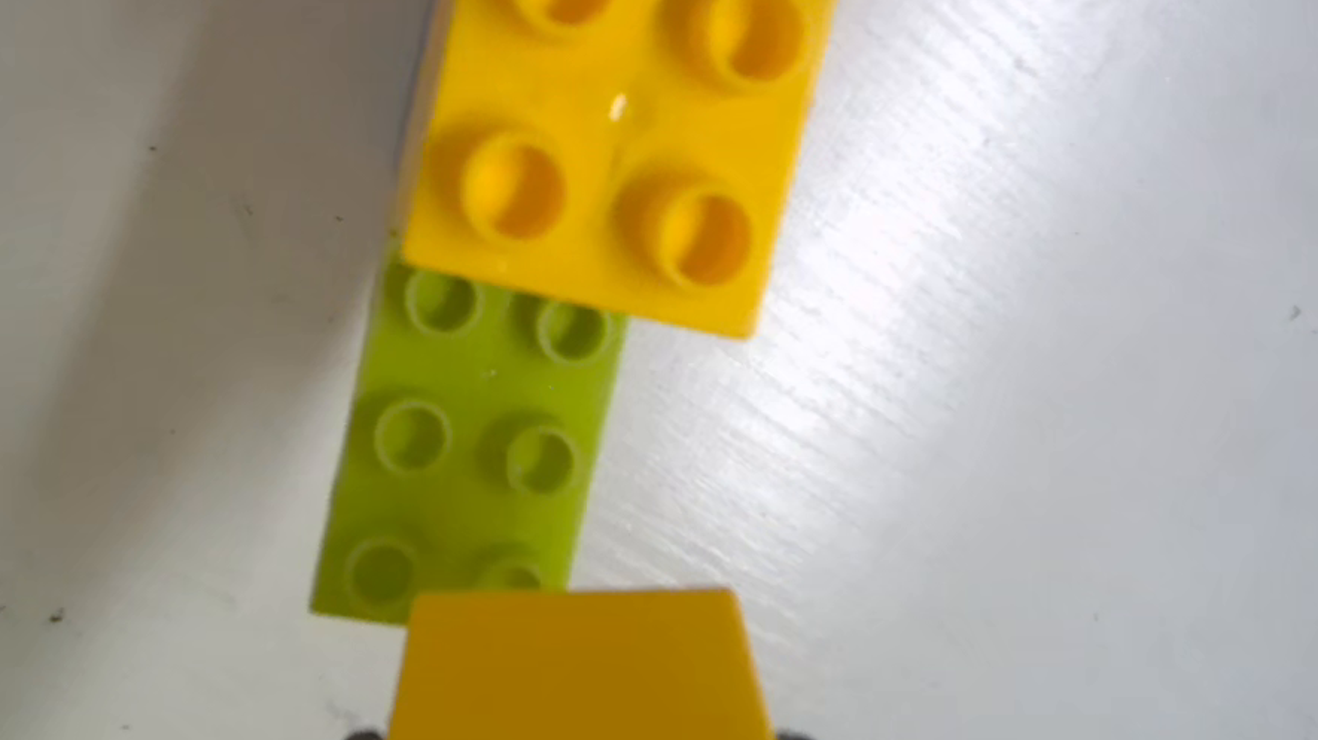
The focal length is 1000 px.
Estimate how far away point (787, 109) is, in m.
0.092
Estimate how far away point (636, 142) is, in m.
0.092
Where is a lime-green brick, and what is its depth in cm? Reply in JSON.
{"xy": [483, 365], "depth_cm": 11.2}
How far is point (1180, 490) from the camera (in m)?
0.214
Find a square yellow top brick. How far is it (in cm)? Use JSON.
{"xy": [632, 30], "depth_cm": 9.0}
